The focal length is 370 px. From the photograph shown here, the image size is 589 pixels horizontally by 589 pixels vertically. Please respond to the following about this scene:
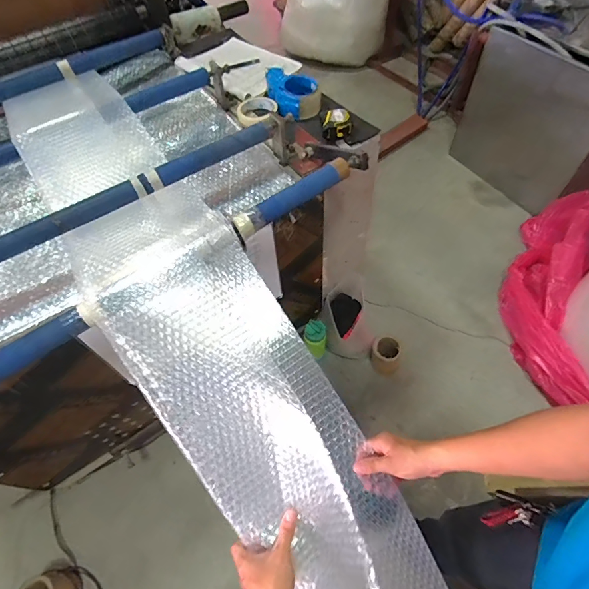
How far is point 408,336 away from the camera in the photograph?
1368 millimetres

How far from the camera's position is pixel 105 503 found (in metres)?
1.039

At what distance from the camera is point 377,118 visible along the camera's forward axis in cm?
246.5

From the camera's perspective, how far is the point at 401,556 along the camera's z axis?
0.544 meters

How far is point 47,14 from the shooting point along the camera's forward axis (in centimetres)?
102.6

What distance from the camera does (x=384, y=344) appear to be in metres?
1.224

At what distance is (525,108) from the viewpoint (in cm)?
140.8

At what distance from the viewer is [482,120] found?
1.658 m

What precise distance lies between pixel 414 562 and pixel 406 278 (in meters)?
1.068

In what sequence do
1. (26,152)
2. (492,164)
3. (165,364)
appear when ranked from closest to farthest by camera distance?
(165,364) < (26,152) < (492,164)

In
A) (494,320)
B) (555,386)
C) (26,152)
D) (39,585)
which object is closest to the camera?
(26,152)

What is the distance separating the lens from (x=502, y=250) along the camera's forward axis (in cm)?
156.8

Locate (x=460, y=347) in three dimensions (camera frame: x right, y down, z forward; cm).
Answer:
(59.8, 19.1, 134.7)

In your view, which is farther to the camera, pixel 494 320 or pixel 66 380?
pixel 494 320

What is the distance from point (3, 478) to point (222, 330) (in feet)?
2.414

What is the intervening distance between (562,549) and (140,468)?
107.1 centimetres

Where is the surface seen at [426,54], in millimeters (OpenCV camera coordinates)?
(837, -1524, 2375)

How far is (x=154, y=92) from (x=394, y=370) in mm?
1089

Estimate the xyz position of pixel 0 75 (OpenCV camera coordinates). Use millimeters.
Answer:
(-748, -557, 950)

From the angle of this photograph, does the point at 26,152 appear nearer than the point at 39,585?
Yes

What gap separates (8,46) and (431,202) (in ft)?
5.292

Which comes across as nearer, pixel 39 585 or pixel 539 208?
pixel 39 585

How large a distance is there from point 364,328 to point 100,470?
941 mm
